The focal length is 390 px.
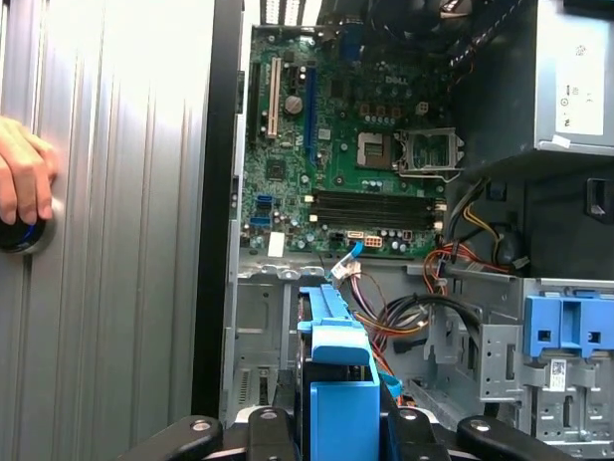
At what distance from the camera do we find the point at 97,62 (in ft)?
1.434

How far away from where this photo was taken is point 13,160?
0.368 m

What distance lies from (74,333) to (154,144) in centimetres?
22.5

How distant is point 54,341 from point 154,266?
0.133m

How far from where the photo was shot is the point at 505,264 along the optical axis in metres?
0.457

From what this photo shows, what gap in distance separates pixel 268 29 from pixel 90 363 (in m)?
0.418

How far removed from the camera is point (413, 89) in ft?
1.490

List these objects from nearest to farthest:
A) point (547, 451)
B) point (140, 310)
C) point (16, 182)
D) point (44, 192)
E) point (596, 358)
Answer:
point (547, 451), point (596, 358), point (16, 182), point (44, 192), point (140, 310)

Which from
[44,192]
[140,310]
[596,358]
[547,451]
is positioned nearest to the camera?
[547,451]

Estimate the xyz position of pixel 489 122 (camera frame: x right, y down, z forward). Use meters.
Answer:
(0.179, -0.106, 0.385)

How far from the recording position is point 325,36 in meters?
0.439

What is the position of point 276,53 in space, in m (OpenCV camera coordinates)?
(-0.034, -0.198, 0.440)

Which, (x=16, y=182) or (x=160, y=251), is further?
(x=160, y=251)

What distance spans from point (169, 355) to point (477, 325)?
1.060 ft

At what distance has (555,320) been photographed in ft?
0.985

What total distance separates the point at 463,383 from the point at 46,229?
18.23 inches

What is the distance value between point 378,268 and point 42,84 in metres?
0.427

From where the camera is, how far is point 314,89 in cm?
43.9

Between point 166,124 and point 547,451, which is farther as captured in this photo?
point 166,124

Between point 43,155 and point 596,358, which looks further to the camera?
point 43,155

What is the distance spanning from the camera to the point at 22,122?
1.398ft

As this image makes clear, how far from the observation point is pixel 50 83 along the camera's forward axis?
431 millimetres

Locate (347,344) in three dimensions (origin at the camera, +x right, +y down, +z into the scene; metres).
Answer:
(0.012, 0.034, 0.118)
